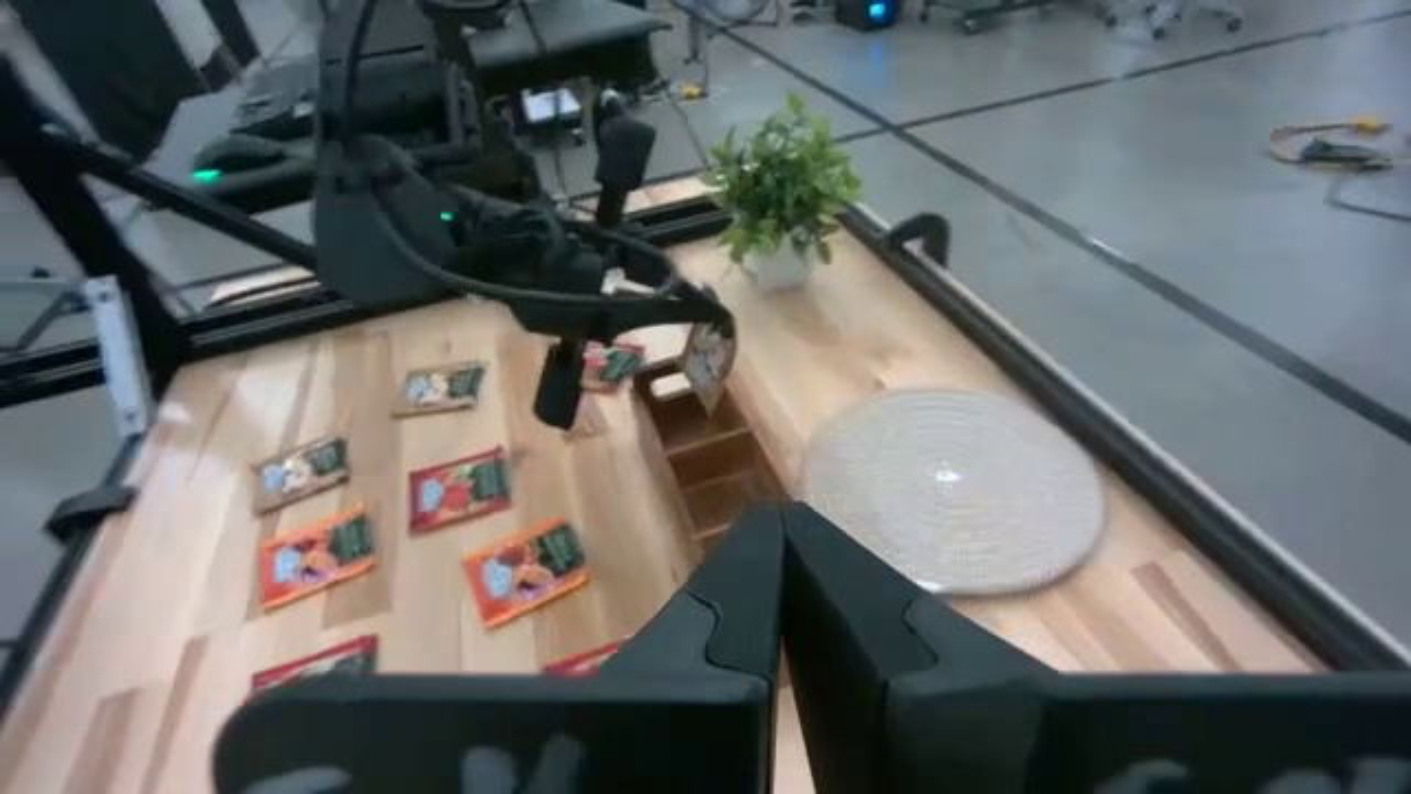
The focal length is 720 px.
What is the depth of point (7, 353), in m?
0.735
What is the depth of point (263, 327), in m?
0.744
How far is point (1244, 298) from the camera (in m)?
2.031
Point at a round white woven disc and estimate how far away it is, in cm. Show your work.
Pixel: (953, 481)
Edges: (846, 411), (1077, 565)
Size in the image = √((1077 - 846)² + (565 - 411)²) = 278 px
Real size ≈ 19.2 cm
Distance = focal length · real size / size in the image = 720 · 19.2 / 278 = 49.7 cm
